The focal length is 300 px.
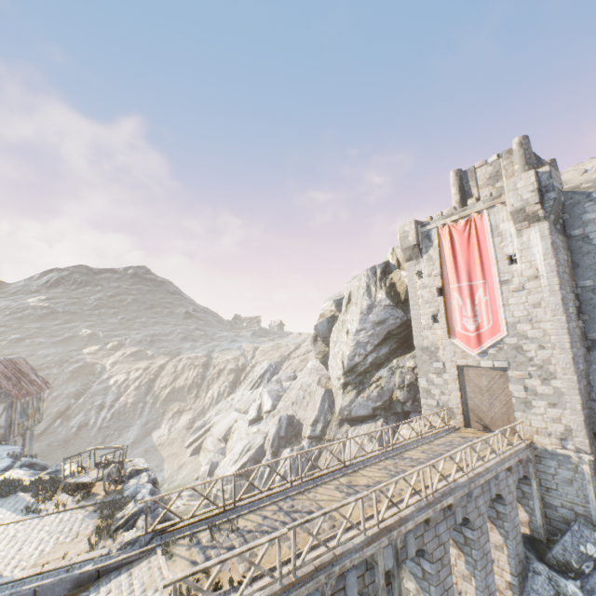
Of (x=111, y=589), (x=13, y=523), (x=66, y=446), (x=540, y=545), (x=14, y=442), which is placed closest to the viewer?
(x=111, y=589)

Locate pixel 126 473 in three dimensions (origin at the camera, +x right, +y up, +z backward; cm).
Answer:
(-826, -844, -1433)

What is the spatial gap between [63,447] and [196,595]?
46.5 m

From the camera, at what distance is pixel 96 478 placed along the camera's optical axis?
12359 millimetres

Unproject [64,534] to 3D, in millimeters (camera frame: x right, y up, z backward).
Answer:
(-8097, -8194, -10344)

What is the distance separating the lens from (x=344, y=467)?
14.2 m

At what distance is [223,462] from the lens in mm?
32562

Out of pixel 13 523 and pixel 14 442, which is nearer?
pixel 13 523

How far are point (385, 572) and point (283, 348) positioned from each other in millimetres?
62975

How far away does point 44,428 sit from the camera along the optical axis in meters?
43.1

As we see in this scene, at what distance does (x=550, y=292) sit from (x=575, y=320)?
7.29ft

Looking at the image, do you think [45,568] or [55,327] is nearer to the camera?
[45,568]

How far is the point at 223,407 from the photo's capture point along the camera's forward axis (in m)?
47.8

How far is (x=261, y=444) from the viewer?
3194cm

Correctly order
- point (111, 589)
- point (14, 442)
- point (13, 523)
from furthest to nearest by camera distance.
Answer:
1. point (14, 442)
2. point (13, 523)
3. point (111, 589)

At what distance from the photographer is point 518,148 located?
70.5 feet

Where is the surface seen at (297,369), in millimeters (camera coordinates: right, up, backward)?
(-87, -13298, -55625)

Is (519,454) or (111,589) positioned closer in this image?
(111,589)

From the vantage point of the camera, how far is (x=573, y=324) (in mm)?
15867

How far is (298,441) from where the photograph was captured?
2962 cm

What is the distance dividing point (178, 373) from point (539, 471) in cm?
5796

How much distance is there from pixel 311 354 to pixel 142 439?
106 feet

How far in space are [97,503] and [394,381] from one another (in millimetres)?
20653
